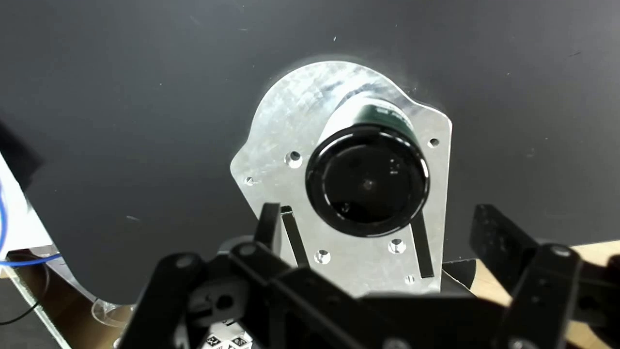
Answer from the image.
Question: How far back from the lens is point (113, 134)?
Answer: Approximately 34.3 cm.

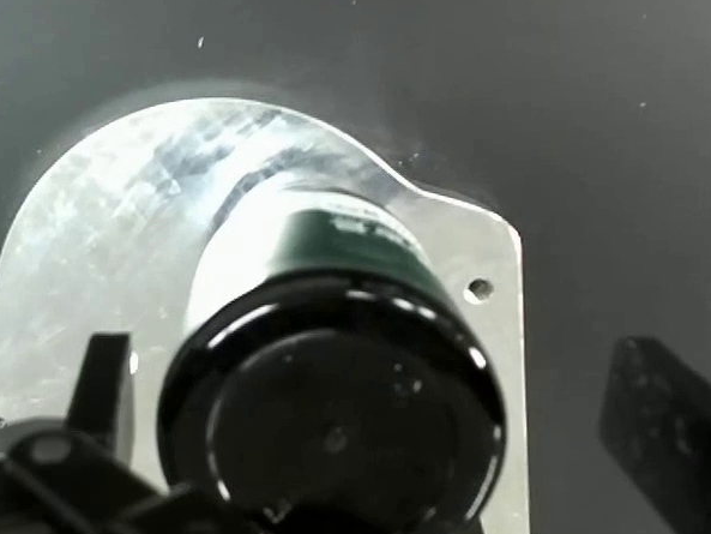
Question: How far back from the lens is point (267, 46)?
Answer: Approximately 26.8 cm.

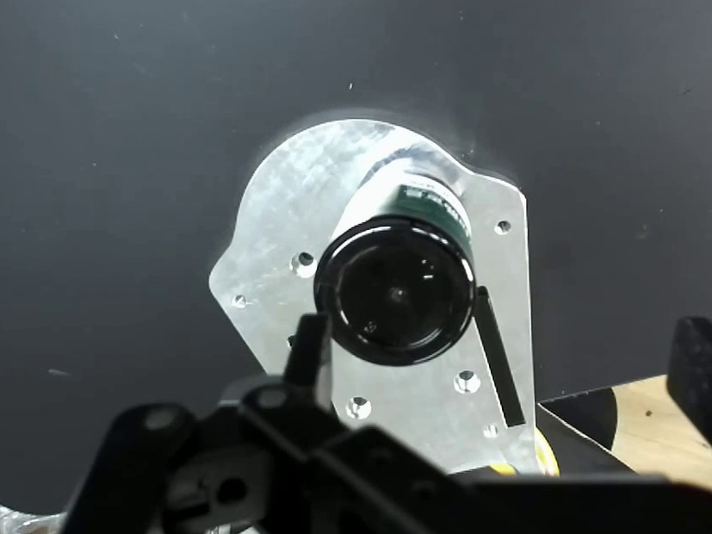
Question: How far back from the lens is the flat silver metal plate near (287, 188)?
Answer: Approximately 34.8 cm.

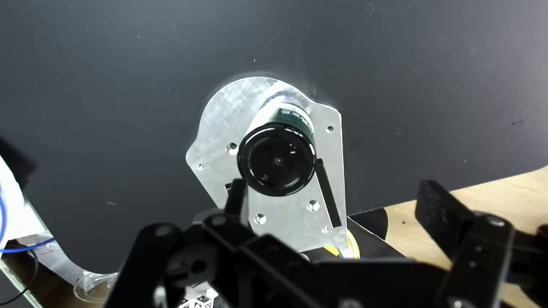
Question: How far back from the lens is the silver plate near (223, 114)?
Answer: Approximately 35.1 cm.

